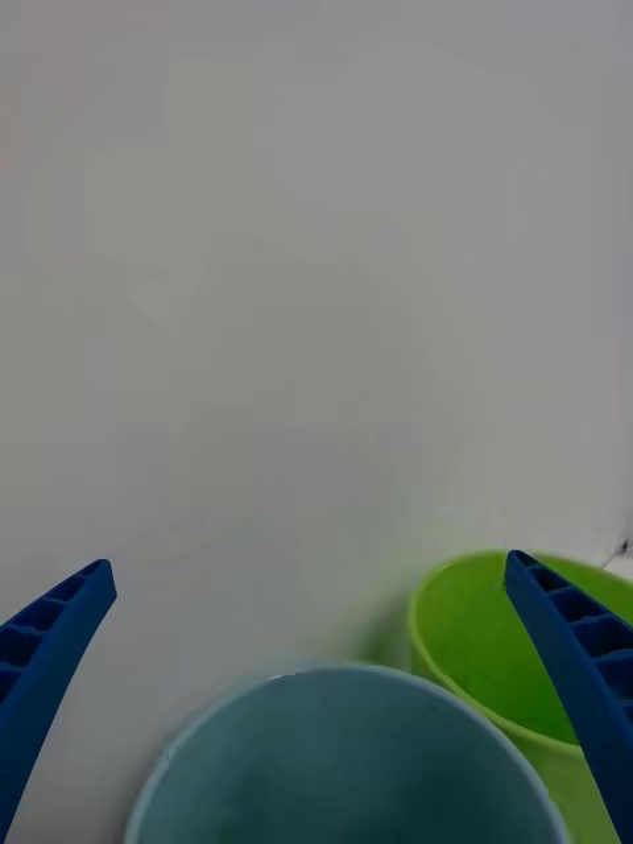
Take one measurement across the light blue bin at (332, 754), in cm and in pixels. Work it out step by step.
True size ~ 15.5 cm
Opposite edges: (162, 754), (520, 754)
Size in the image = 520 - 162 = 358 px
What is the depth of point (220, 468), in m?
0.230
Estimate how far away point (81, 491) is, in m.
0.192
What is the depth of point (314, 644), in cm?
30.5
